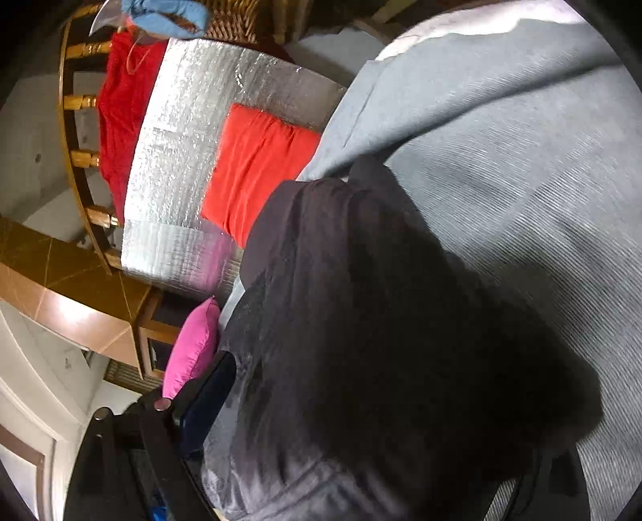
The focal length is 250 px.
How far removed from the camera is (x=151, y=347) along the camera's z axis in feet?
2.888

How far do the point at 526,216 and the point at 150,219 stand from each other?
102.6 cm

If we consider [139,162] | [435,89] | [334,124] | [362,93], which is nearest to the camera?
[435,89]

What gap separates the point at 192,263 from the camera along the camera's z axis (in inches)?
36.01

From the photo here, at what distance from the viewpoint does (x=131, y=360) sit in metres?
0.916

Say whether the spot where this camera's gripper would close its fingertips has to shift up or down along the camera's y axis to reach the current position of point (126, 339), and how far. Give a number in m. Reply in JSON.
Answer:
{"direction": "down", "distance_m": 0.223}

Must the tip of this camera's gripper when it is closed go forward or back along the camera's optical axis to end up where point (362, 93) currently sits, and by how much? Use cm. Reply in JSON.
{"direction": "forward", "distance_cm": 16.0}

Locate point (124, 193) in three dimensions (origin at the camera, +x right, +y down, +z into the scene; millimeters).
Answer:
(-760, -339, 659)

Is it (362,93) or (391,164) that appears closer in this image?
(391,164)

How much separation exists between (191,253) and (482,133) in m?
1.007

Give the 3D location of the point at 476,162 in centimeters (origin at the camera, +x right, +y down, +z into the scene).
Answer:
(7.9, -6.3, 10.0)

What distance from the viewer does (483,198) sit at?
9.5 cm

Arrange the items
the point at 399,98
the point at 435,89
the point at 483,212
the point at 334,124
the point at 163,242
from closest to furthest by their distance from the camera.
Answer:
the point at 483,212 → the point at 435,89 → the point at 399,98 → the point at 334,124 → the point at 163,242

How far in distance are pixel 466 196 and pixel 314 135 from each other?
0.545 metres

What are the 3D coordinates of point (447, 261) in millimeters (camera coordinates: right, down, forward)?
(59, -10, 108)

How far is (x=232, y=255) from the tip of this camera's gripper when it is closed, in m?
0.908

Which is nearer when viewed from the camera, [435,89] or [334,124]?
[435,89]

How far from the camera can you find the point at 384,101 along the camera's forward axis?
0.212 metres

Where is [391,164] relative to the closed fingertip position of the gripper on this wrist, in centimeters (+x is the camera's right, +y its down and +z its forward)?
(4.9, -12.7, 3.9)

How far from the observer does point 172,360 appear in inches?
22.76

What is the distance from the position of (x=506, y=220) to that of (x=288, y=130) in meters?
0.612

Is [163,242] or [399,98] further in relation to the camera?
[163,242]

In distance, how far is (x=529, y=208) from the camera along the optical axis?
7.2 centimetres

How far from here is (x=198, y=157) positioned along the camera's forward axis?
664mm

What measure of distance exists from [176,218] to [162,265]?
23.6 cm

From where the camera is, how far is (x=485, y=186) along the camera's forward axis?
0.309ft
